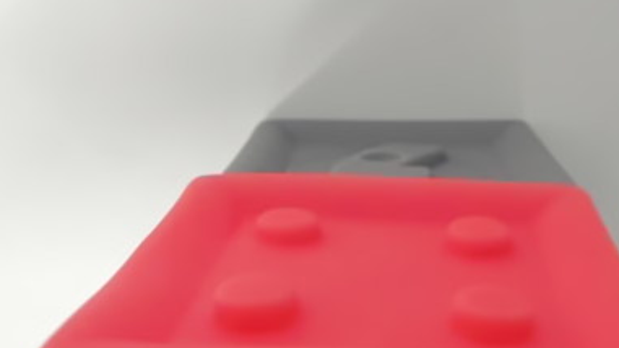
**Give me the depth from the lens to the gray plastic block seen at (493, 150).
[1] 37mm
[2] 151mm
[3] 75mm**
[2]

